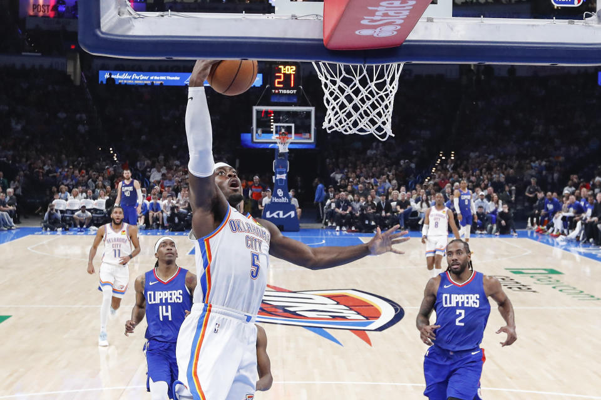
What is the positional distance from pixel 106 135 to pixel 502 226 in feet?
54.7

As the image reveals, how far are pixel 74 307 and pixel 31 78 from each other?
20.6 metres

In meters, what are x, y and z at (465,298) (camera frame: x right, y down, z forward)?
(1.23, 0.74, 4.56)

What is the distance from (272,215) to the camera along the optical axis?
1823 centimetres

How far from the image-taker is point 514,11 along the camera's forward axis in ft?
12.2

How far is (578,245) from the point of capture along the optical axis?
1590cm

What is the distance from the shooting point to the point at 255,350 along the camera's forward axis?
2848mm

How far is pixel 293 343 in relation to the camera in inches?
278

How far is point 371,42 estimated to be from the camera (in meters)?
3.39

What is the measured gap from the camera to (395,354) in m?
6.71

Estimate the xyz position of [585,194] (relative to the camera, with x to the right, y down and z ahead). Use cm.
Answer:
(801, -17, 1720)

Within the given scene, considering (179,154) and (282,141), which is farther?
(179,154)

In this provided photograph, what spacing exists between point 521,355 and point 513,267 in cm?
601

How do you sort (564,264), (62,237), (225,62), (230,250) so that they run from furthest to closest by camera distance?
(62,237), (564,264), (225,62), (230,250)

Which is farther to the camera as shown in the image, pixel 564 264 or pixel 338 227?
pixel 338 227

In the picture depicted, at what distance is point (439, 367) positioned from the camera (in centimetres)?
441

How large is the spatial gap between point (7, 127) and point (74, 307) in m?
18.8

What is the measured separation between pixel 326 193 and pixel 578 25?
2070cm

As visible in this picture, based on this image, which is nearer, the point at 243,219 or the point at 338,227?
the point at 243,219

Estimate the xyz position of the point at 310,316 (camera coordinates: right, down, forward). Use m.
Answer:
(0.14, 1.58, 8.29)

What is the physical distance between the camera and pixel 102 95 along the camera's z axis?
26.9 metres

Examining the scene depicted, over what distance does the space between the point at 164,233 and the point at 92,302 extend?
345 inches

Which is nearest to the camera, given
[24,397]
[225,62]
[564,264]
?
[225,62]
